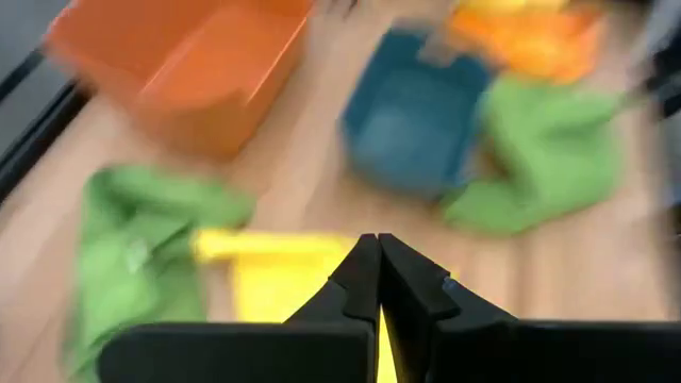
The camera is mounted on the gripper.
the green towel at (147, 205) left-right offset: left by 22 centimetres
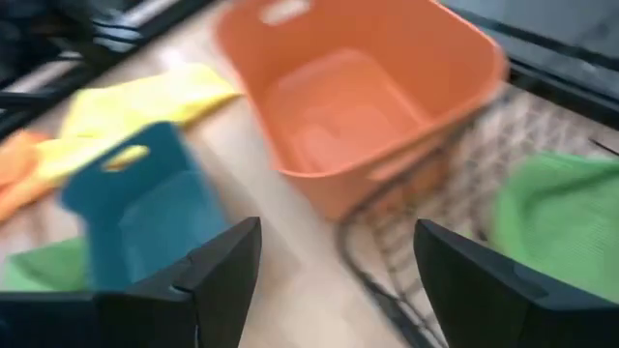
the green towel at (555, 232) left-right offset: right by 17 centimetres
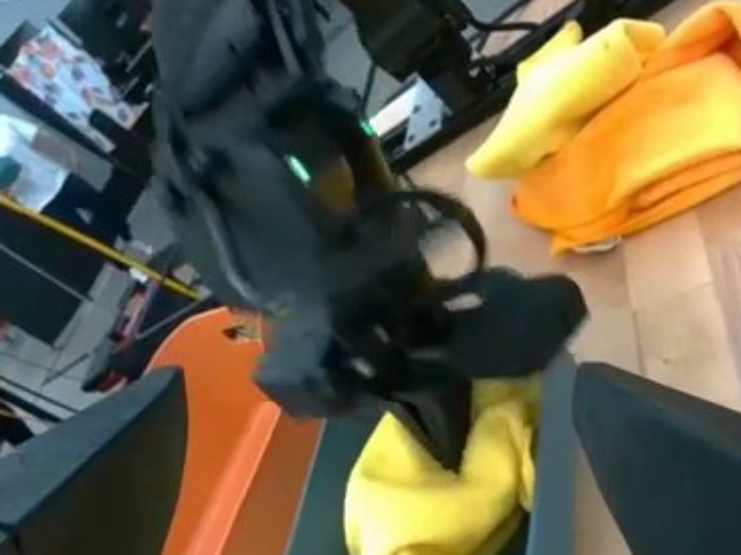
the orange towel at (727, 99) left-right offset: right by 24 centimetres
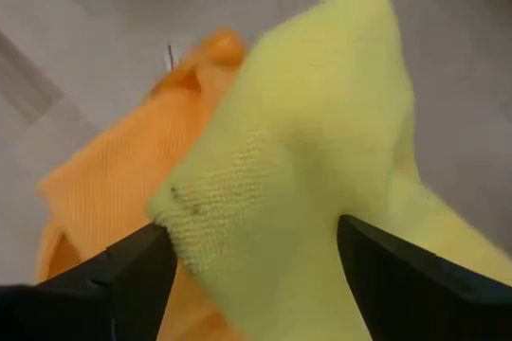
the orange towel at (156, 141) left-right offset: left by 5 centimetres
